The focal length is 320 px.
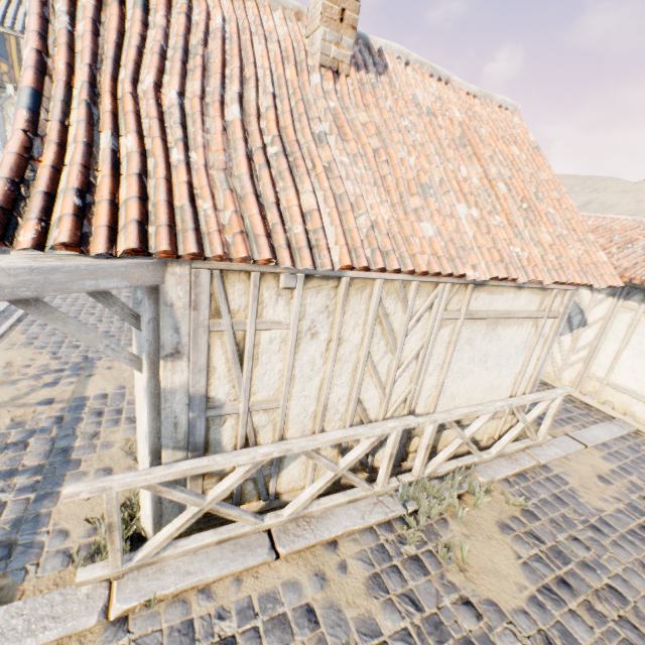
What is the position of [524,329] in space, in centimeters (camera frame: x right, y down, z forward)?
(301, 10, 480)

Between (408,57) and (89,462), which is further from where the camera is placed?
(408,57)

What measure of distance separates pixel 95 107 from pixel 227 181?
3.71ft

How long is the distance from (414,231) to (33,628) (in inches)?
190

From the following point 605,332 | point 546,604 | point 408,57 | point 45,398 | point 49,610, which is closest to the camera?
point 49,610

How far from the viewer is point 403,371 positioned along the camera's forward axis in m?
3.96

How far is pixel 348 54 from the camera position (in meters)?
4.32

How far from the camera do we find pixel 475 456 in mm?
5012

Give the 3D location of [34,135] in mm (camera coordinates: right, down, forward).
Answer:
(-1993, -1295, 2234)

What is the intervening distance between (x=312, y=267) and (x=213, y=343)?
1.09 meters

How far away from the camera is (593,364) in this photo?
7.69 m

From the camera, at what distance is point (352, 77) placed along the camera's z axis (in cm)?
445

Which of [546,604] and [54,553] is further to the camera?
[546,604]

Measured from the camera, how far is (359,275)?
10.4 feet

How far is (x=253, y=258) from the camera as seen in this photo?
8.45 feet

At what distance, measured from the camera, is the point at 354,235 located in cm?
312

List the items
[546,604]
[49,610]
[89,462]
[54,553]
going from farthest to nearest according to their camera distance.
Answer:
[89,462] > [546,604] > [54,553] > [49,610]

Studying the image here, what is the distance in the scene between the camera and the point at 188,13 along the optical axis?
11.5 feet

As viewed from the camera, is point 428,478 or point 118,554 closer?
point 118,554

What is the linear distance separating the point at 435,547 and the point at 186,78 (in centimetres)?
558

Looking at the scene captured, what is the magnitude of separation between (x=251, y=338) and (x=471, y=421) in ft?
12.9

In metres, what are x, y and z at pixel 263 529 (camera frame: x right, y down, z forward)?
(-0.63, 2.22, 3.45)

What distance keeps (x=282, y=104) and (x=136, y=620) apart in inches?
201
